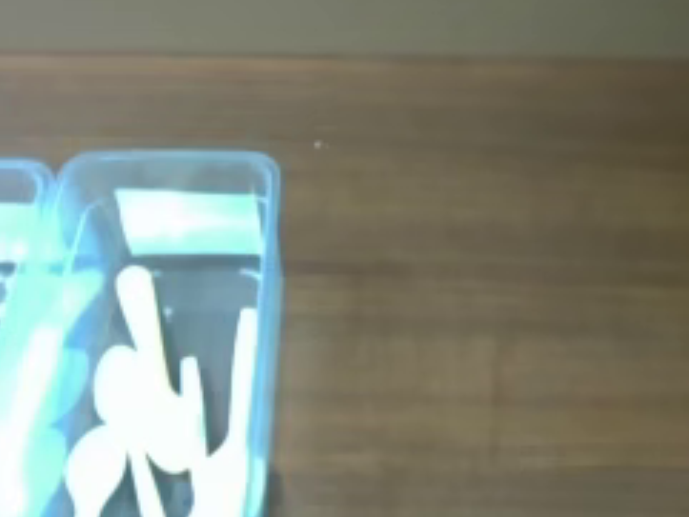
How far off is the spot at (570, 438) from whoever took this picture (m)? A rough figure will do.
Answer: It's 0.56 m away.
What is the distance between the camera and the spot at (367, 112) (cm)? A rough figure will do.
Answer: 75 cm or so.
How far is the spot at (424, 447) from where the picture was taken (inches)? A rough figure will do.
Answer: I'd estimate 22 in.
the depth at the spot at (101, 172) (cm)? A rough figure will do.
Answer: Somewhere near 60 cm.
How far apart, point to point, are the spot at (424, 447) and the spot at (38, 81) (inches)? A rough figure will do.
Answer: 18 in
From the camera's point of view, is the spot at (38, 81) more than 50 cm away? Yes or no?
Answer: Yes.
